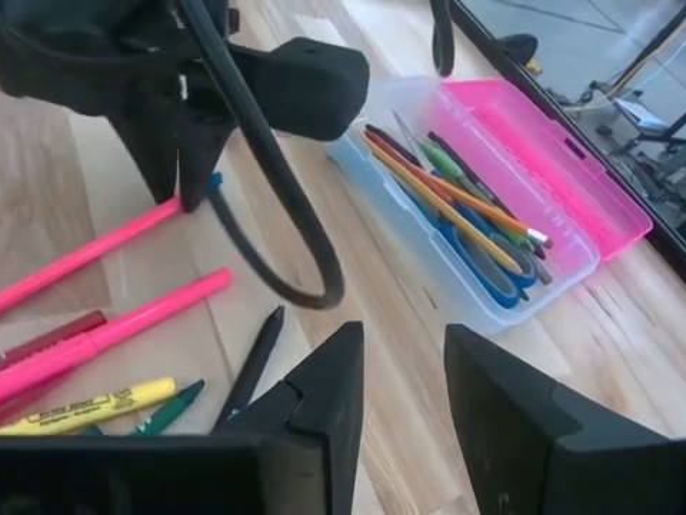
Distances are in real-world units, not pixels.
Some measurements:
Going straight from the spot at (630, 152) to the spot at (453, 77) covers 115.7 inches.
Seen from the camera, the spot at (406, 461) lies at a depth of 9.0 inches.
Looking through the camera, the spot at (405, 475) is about 8.9 inches away.
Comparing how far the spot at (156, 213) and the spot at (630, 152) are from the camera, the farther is the spot at (630, 152).
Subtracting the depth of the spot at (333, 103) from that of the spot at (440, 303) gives 3.9 inches.
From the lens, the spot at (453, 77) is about 20.5 inches away.
